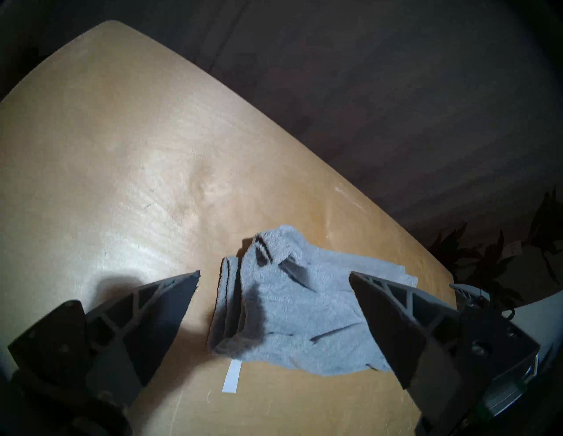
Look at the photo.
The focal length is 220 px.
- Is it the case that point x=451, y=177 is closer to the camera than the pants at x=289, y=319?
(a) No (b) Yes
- a
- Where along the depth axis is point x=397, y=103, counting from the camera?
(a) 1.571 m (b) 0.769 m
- b
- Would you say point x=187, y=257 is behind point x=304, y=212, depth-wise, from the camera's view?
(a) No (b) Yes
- a
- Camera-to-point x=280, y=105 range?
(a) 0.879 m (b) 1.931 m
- a
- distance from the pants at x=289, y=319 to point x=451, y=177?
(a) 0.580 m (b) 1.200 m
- b
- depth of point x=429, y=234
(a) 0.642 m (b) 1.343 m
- b
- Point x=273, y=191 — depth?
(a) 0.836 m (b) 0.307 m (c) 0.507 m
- b
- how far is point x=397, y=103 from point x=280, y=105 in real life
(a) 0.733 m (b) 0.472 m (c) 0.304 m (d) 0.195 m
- b
